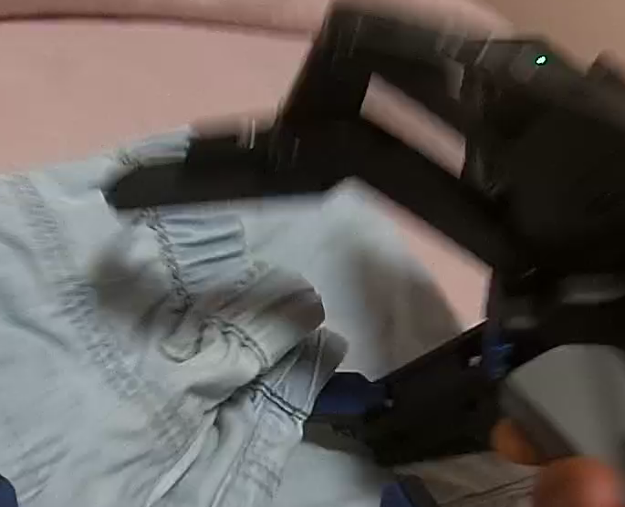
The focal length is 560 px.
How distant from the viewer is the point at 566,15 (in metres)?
1.04

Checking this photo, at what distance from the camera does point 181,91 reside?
36.6 centimetres

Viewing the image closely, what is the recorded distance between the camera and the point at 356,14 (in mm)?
131

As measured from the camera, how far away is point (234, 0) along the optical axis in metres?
0.49

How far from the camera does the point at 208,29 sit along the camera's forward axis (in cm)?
48.0

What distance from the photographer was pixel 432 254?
0.978 ft

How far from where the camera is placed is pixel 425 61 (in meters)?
0.13

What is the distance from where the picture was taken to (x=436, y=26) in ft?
0.42

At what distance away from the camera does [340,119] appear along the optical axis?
0.15 m
